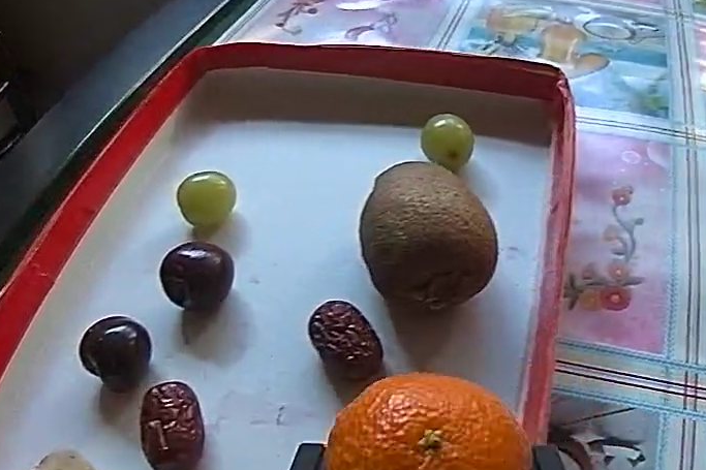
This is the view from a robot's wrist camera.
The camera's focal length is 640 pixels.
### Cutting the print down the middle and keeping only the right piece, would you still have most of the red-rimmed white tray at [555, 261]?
Yes

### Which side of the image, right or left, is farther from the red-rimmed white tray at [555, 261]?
Left

